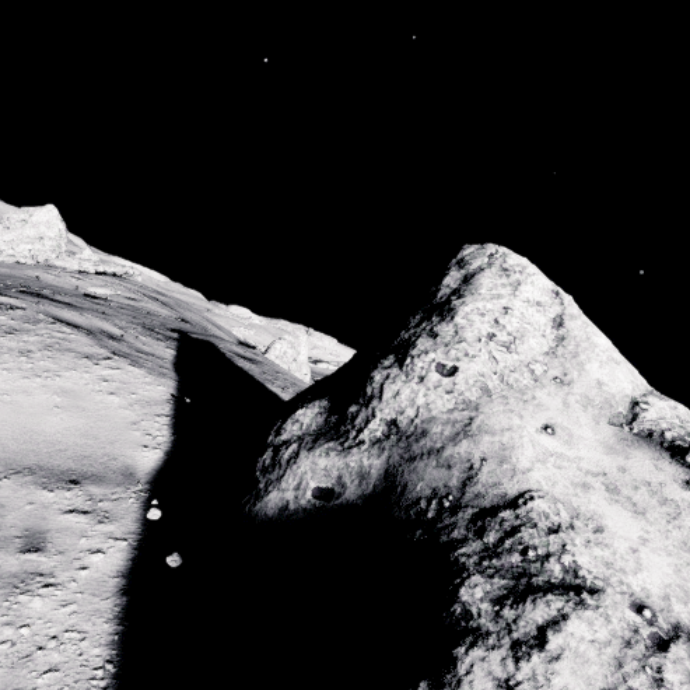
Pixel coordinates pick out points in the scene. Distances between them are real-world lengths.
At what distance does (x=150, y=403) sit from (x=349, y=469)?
320 centimetres

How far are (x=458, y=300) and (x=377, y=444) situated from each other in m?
0.89

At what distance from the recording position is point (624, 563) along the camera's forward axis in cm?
126

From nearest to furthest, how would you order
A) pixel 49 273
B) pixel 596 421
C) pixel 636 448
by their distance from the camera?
pixel 636 448, pixel 596 421, pixel 49 273

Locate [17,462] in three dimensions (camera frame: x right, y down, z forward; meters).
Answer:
(-2.34, 0.86, 3.31)

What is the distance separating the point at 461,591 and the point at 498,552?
0.19 metres

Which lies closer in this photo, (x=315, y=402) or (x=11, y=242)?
(x=315, y=402)

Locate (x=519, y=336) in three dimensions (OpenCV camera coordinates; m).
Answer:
(0.86, -0.03, 2.15)

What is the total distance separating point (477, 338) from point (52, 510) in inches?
116

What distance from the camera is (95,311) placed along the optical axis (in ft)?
32.8

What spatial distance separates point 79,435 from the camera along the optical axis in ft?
12.4

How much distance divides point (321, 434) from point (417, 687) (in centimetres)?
136

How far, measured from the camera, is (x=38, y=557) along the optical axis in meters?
2.59

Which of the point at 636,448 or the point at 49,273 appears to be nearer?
the point at 636,448

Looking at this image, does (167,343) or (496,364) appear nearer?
(496,364)

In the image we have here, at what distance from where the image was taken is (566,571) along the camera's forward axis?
1235 mm

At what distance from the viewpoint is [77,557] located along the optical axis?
2664 mm

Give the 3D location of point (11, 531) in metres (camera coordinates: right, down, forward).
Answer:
(-1.98, 1.12, 2.73)

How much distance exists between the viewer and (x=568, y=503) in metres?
1.47

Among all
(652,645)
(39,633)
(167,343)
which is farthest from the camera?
(167,343)

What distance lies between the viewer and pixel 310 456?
221 centimetres

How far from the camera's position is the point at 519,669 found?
3.34 ft

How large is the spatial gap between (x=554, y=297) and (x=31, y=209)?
30.6 meters
